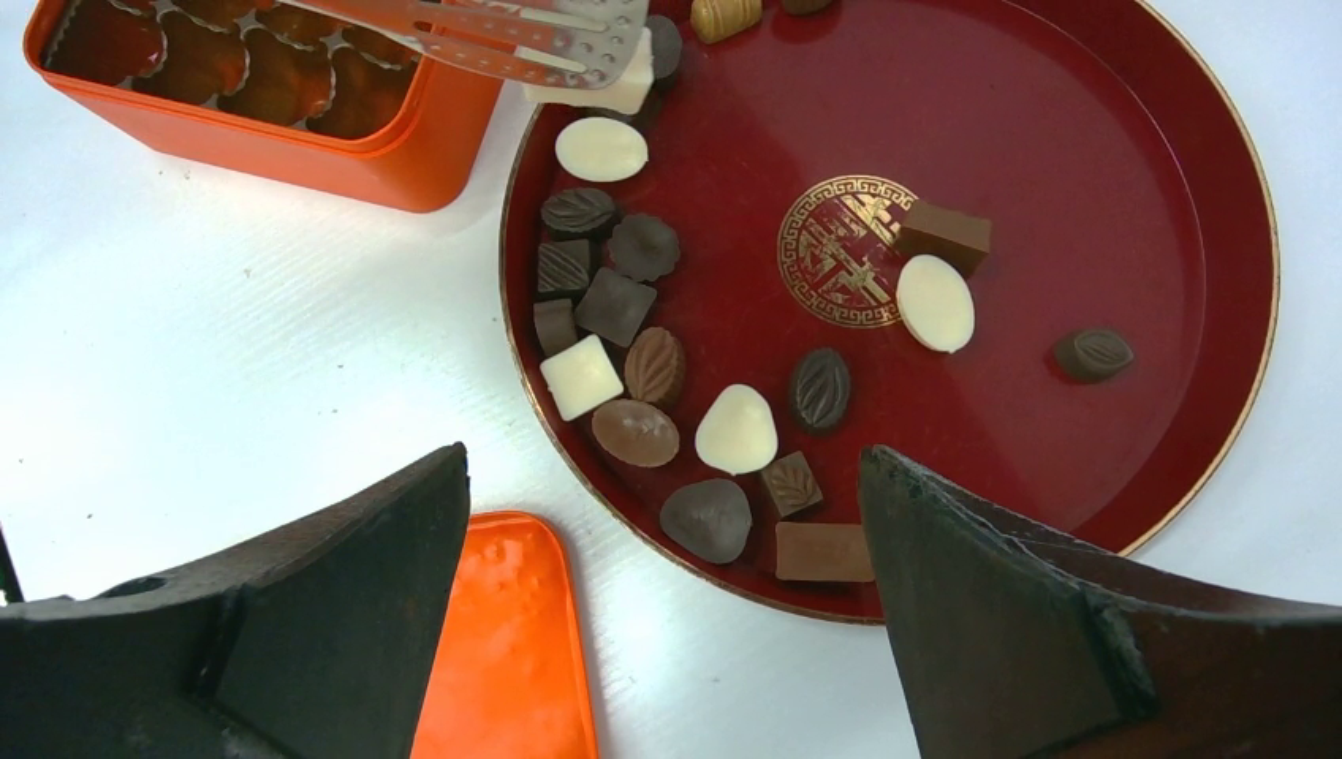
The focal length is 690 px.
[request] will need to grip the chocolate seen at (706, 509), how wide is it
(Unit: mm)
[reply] 33 mm
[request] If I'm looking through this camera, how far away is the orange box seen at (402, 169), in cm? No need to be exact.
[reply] 29 cm
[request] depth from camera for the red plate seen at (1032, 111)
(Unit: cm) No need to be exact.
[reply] 30 cm
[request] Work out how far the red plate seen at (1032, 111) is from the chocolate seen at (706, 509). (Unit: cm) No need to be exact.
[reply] 23 cm
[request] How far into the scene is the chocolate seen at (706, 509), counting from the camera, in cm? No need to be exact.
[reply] 26 cm
